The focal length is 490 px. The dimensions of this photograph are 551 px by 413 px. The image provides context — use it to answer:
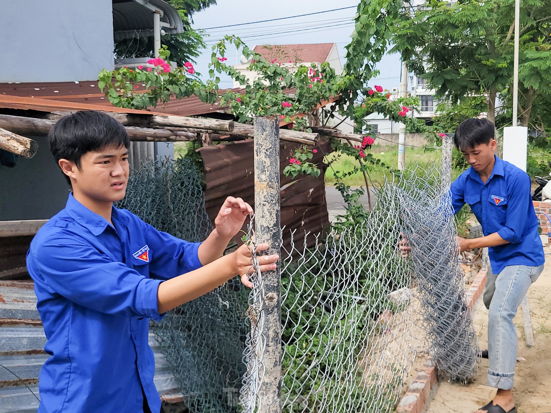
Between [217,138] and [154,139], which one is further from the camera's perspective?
[217,138]

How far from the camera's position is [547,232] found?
8.01 m

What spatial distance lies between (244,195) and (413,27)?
7.59 metres

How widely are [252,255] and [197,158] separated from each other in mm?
3142

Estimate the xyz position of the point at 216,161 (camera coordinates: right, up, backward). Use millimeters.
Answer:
(-524, 397, -4318)

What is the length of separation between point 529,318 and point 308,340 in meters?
1.84

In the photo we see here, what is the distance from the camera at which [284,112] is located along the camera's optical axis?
183 inches

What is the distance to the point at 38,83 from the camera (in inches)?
243

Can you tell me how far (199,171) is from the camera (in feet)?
14.3

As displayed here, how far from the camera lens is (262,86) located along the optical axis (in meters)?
4.98

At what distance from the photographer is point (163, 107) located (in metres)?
5.03

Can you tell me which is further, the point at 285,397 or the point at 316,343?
the point at 316,343

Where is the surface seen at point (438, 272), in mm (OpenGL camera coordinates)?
(1119, -451, -3389)

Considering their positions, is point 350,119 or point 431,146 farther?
point 431,146

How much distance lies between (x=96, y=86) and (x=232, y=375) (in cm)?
488

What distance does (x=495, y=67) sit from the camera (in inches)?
421

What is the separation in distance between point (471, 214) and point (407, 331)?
5.82 m

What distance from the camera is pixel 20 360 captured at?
250 centimetres

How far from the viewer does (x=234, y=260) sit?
137 cm

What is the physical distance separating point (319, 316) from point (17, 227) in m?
2.67

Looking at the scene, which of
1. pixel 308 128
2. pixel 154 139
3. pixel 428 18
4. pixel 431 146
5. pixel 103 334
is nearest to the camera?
pixel 103 334

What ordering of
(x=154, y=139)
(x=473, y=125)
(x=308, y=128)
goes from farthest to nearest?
(x=308, y=128) → (x=154, y=139) → (x=473, y=125)

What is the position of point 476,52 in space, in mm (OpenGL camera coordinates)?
(4413, 3387, -10891)
